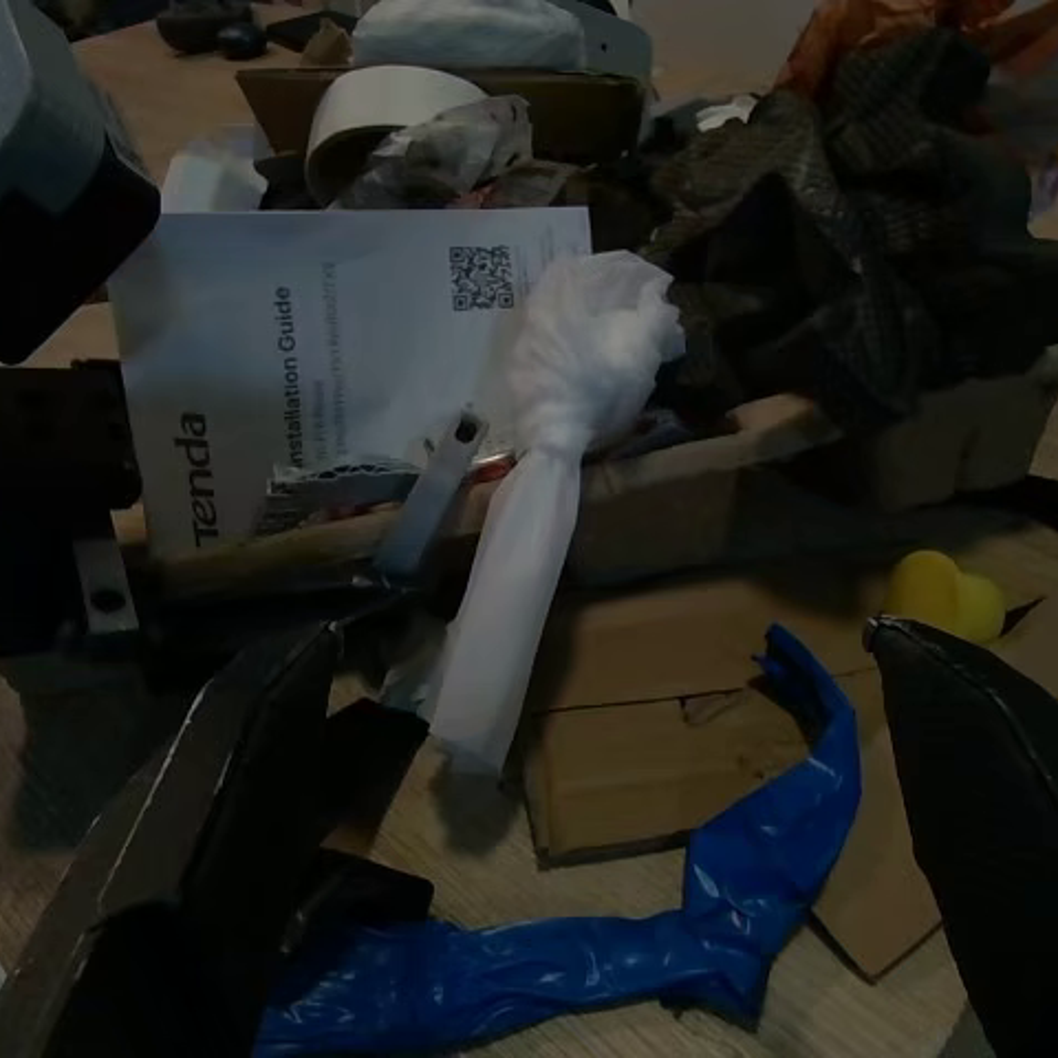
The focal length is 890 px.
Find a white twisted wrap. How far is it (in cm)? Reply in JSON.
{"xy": [554, 488], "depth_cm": 21.4}
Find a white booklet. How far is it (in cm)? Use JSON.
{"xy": [314, 373], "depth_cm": 22.5}
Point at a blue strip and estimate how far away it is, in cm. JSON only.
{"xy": [662, 929], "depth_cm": 17.8}
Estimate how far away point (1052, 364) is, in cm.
23.9
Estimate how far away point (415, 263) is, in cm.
23.1
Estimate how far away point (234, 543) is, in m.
0.214
